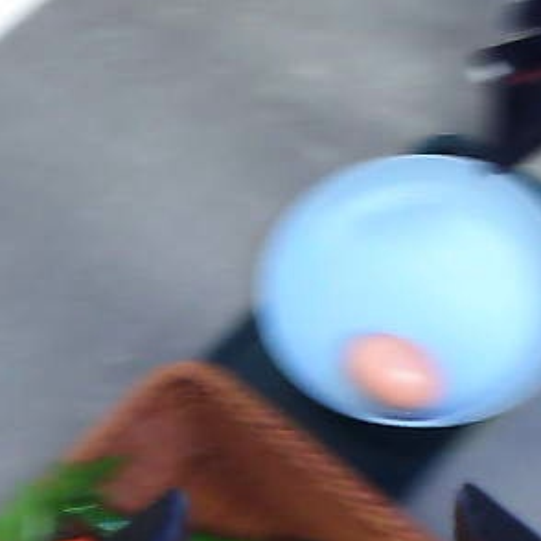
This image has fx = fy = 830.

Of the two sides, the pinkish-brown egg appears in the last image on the right.
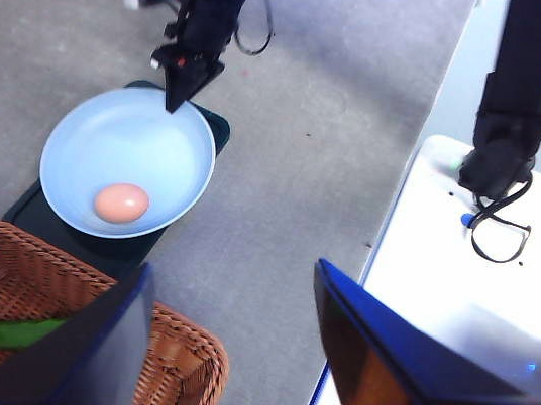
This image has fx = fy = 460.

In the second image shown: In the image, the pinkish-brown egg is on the left.
